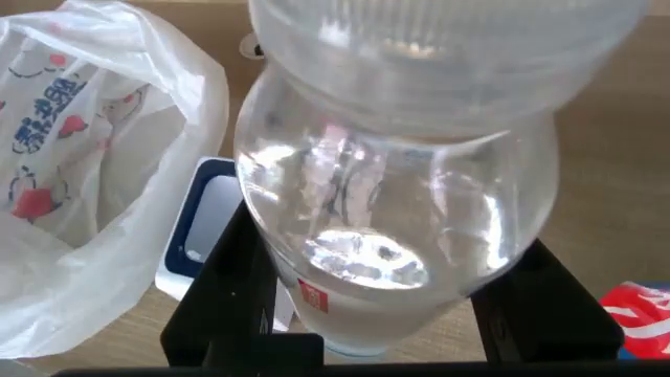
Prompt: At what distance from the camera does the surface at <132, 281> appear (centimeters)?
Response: Approx. 27.2 centimeters

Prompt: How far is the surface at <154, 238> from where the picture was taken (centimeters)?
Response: Approx. 26.8 centimeters

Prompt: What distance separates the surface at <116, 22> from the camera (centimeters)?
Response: Approx. 32.6 centimeters

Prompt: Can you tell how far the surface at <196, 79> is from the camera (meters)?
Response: Approx. 0.295 meters

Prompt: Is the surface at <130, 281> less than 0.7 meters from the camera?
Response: Yep

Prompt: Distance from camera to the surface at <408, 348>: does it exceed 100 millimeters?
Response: Yep

